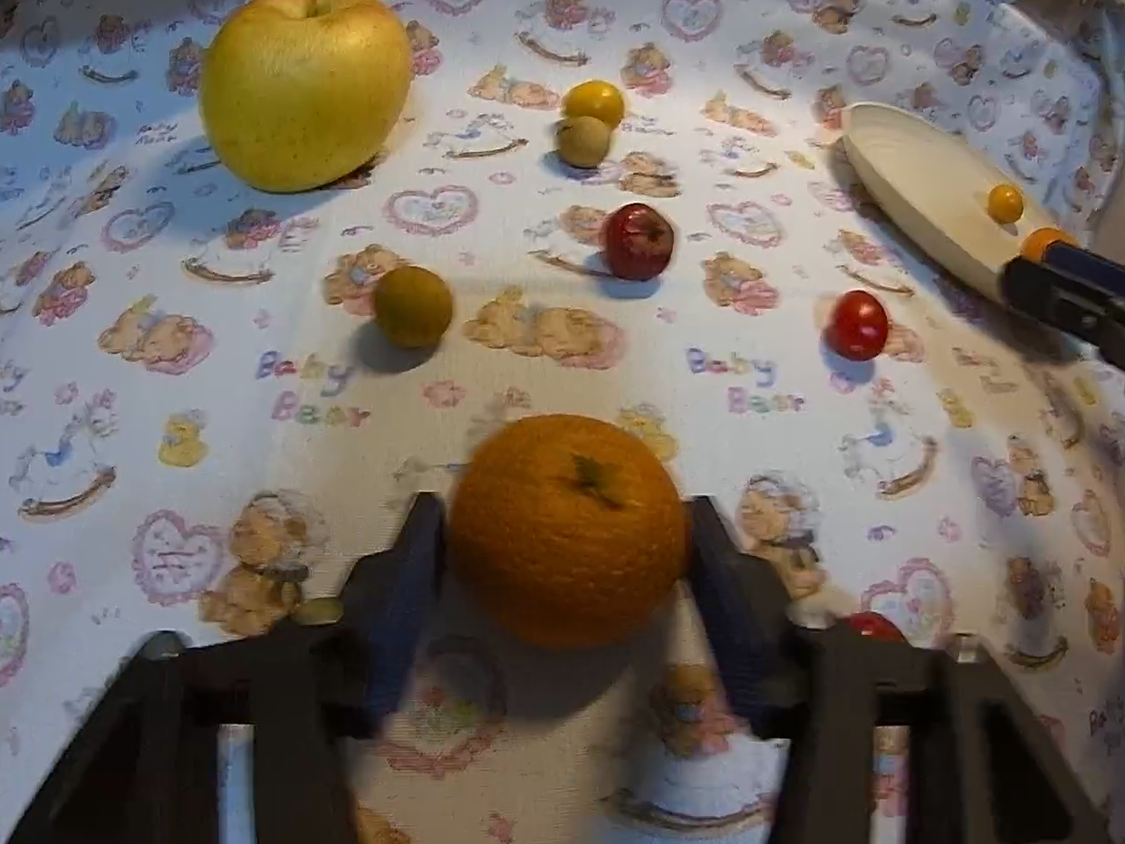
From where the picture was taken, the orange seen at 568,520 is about 95 mm away.
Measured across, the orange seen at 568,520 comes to 44 mm.
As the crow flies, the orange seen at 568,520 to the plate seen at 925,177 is 344 mm.
